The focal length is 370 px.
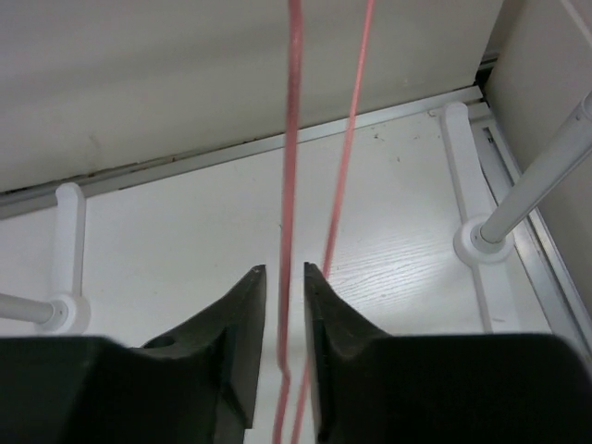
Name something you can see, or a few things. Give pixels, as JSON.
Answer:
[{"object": "hanger", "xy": [292, 139]}]

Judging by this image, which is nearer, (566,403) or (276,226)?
(566,403)

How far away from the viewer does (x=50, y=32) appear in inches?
13.83

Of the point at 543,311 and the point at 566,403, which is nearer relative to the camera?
the point at 566,403

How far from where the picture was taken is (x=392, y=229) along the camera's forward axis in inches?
17.73

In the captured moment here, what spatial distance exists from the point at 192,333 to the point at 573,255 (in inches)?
18.56

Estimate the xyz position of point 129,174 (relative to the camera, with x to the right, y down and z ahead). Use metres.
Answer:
(-0.253, -0.075, 0.546)

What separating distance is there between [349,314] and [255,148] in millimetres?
459

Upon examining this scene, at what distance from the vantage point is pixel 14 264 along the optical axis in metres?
0.511

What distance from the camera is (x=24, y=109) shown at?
1.410ft

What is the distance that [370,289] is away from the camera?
1.409 ft

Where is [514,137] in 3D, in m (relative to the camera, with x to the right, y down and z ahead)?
(0.278, -0.112, 0.465)

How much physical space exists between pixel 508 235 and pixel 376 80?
254 millimetres

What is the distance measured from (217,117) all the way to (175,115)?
55mm

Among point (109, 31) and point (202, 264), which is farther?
point (202, 264)

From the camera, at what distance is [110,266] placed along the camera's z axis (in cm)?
48.8

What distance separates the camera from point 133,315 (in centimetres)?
45.9

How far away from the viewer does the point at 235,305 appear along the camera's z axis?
0.325 ft
